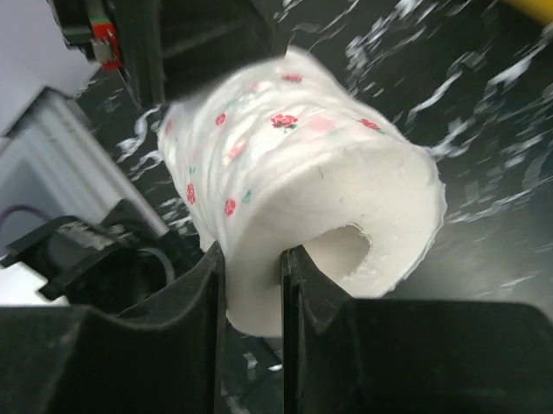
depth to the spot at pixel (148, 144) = 41.0 cm
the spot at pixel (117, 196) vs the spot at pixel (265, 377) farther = The spot at pixel (117, 196)
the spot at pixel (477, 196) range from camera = 30.6 cm
